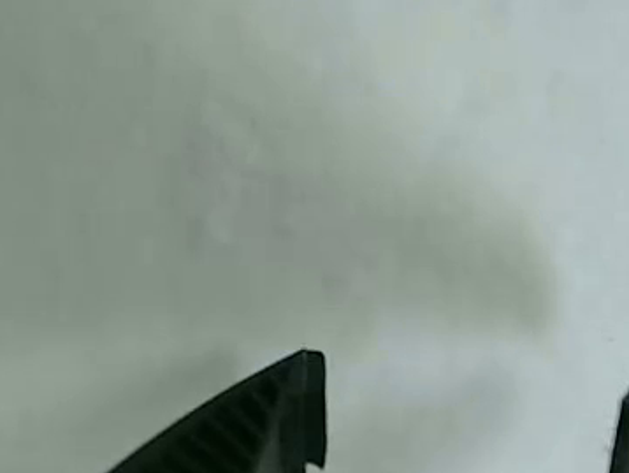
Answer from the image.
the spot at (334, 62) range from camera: 0.137 meters.
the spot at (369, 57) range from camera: 0.137 meters.
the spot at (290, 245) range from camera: 0.139 meters.
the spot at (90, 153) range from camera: 0.138 meters.
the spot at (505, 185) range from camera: 0.138 meters.
